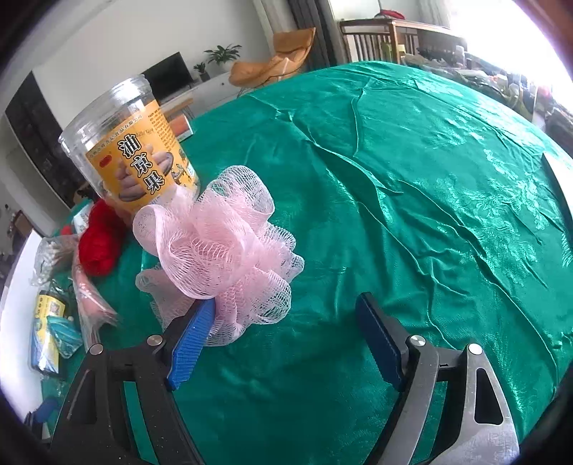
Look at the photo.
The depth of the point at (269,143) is 272 millimeters.
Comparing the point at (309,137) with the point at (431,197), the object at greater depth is the point at (309,137).
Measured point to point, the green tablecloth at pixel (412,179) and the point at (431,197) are 26 millimeters apart.
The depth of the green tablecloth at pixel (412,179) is 167 millimeters.
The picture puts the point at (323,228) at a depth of 168 millimeters.
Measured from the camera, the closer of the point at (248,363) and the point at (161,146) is the point at (248,363).
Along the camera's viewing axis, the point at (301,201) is 192 millimeters out.
